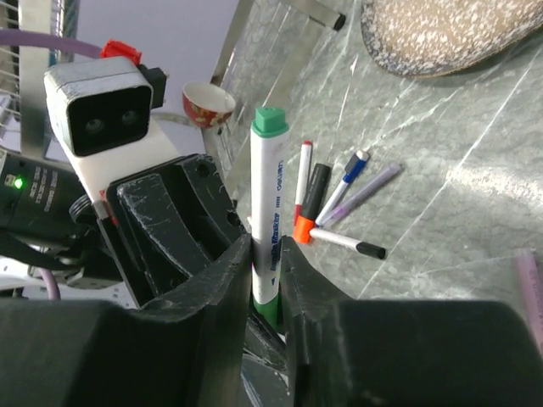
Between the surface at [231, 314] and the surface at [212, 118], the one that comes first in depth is the surface at [231, 314].
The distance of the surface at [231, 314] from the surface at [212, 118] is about 67 cm.
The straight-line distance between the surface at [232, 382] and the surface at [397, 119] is 32 cm.
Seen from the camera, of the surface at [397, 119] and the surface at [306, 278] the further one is the surface at [397, 119].
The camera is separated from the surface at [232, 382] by 9 cm.
